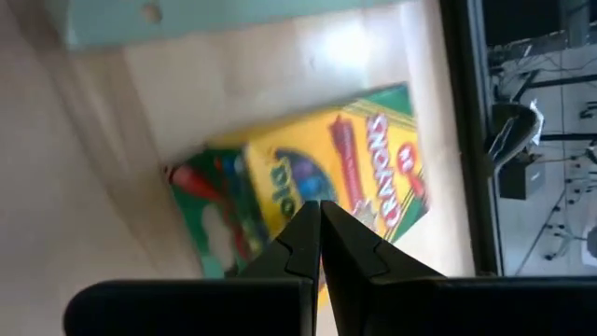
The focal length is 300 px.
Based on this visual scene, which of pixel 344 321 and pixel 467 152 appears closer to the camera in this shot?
pixel 344 321

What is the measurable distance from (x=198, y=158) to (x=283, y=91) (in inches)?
2.03

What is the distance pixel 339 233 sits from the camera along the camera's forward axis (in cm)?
8.0

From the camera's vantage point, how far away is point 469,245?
0.902ft

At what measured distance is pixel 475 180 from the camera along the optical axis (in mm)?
258

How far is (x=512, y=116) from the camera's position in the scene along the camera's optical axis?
0.820ft

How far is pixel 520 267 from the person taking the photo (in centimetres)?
314.6

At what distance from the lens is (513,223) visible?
295.9cm

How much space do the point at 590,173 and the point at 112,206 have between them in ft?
16.422

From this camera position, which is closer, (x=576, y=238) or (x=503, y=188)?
(x=503, y=188)

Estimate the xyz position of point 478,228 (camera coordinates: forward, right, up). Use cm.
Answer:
(27.0, 16.3, -5.6)

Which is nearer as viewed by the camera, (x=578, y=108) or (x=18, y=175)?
(x=18, y=175)

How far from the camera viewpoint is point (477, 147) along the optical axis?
0.244 m

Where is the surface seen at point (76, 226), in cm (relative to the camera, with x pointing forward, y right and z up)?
(9.3, -6.7, -1.9)

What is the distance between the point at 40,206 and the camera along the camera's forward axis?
8.7 cm

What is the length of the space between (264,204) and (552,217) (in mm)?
4872

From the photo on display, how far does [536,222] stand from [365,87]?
4.284m

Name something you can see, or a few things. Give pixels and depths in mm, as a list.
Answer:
- crayon box (309,187): 111 mm
